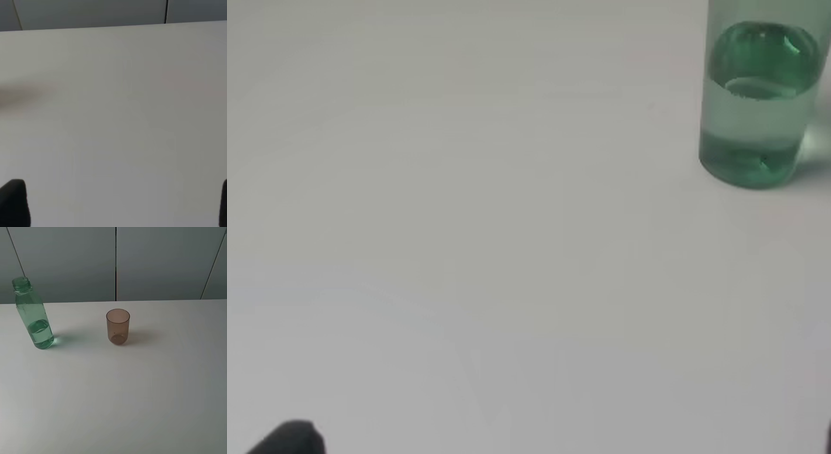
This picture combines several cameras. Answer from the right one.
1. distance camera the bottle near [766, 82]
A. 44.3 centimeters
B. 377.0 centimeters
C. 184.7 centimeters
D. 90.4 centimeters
A.
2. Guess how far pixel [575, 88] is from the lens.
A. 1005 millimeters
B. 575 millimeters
B.
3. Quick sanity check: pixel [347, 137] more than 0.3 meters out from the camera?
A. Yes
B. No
A.
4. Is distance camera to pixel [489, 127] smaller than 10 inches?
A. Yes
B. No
B.
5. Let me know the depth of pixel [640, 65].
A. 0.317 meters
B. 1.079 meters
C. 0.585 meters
C.
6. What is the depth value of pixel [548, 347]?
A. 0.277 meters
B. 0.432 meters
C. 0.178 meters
B.
